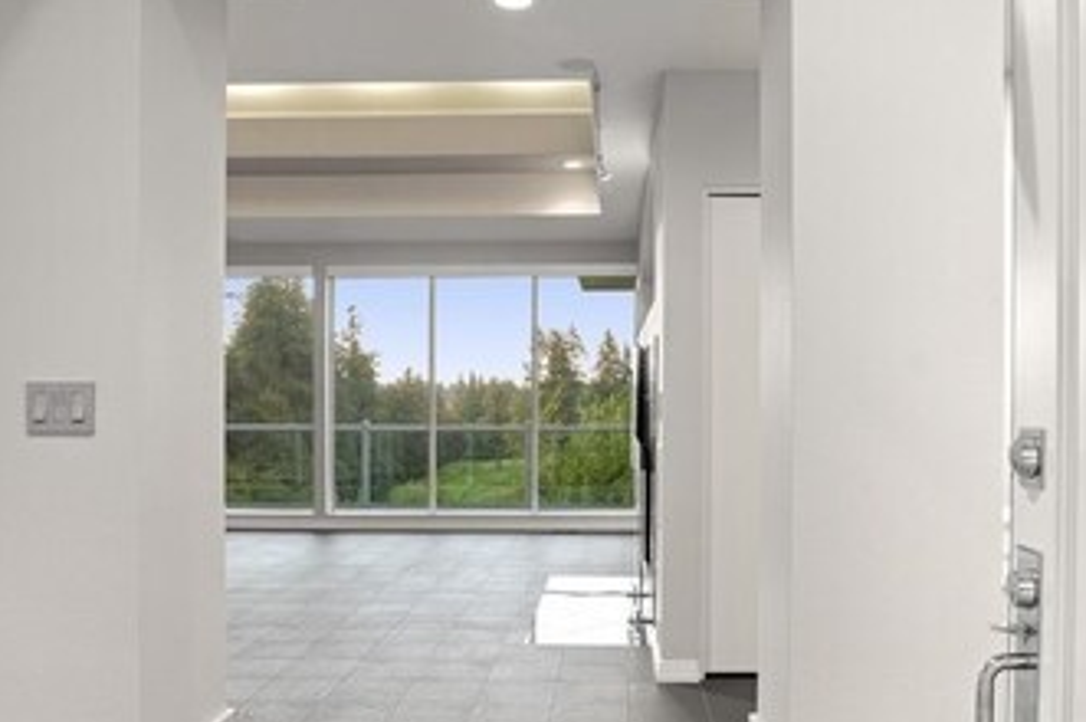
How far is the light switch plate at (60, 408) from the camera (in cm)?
265.6
